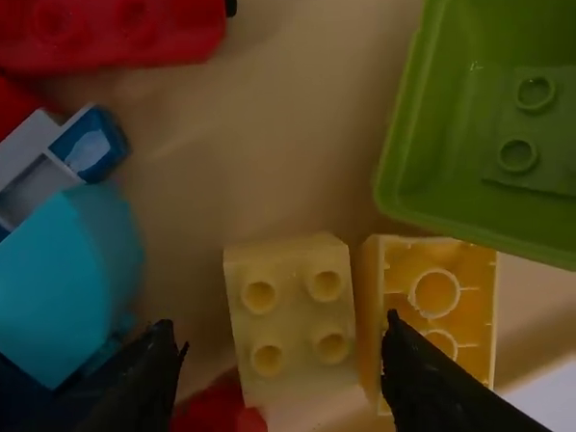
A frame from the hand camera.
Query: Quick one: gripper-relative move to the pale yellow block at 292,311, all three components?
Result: right: 0.4 cm, then up: 0.5 cm, then forward: 0.6 cm
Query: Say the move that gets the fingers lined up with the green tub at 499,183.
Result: right: 6.2 cm, then up: 3.2 cm
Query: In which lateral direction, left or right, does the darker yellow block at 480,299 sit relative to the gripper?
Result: right
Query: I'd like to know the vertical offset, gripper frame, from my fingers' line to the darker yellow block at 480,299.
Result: up: 0.4 cm
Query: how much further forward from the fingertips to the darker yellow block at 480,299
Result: approximately 1.1 cm
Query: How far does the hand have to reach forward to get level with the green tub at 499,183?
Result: approximately 2.6 cm
